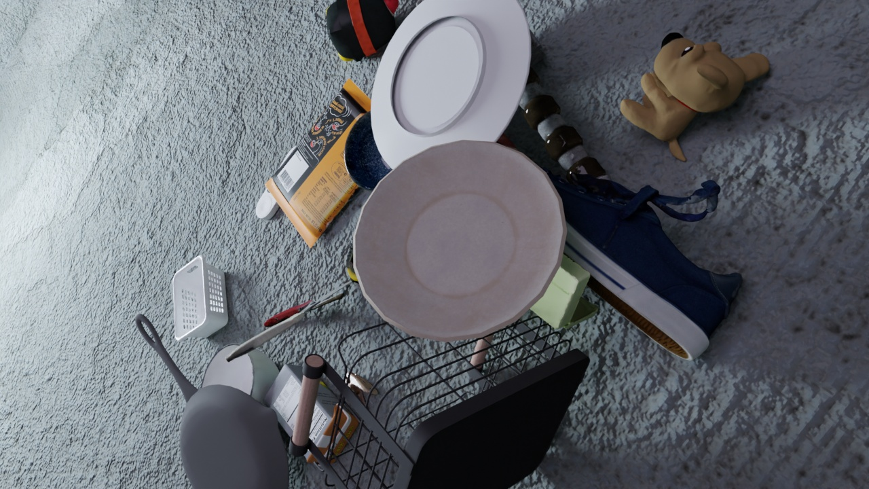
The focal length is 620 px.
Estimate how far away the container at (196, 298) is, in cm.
102.1
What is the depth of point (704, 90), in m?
0.567
